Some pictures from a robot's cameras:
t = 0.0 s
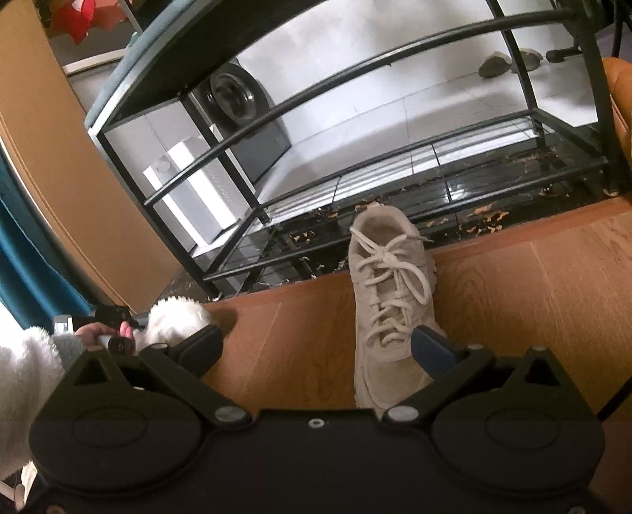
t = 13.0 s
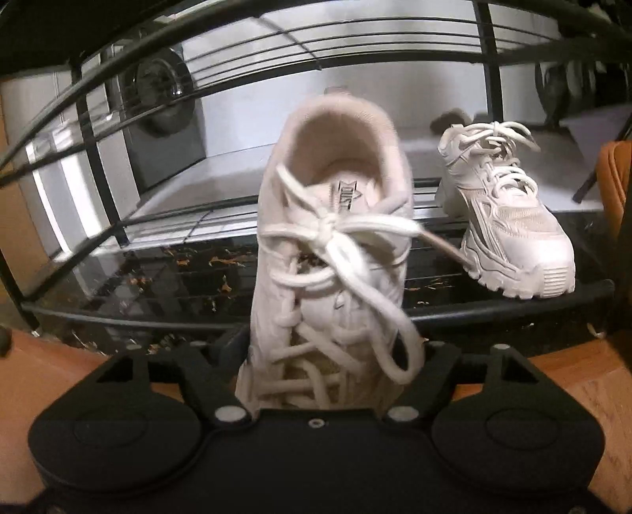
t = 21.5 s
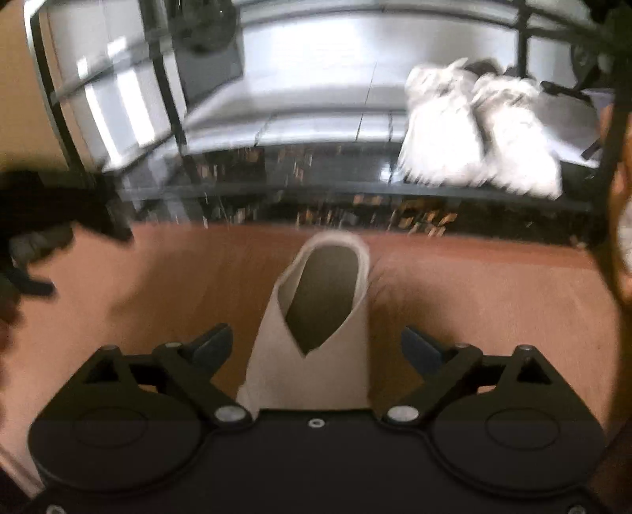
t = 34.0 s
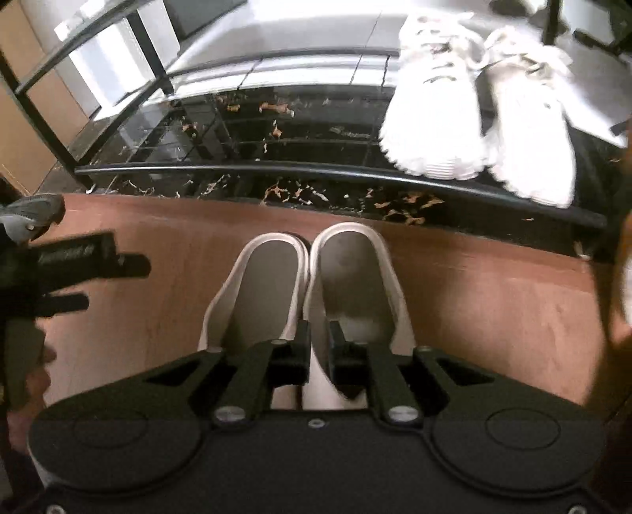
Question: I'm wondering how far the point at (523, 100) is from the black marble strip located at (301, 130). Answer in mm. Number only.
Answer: 283

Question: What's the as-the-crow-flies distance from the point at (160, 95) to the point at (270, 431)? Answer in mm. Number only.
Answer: 749

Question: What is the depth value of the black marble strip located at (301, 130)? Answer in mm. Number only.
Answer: 376

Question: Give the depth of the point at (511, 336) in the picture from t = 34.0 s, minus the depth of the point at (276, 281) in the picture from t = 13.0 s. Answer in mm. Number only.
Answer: 93

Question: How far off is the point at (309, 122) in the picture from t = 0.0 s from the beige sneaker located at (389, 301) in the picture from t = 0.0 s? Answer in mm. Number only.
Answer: 1685

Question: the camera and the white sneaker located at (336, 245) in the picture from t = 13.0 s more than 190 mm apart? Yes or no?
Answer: No

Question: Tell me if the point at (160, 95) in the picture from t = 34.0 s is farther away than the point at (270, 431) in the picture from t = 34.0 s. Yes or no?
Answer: Yes

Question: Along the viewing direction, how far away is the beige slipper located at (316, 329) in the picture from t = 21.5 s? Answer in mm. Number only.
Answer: 232

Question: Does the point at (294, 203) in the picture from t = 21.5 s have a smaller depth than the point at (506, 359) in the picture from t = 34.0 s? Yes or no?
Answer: No

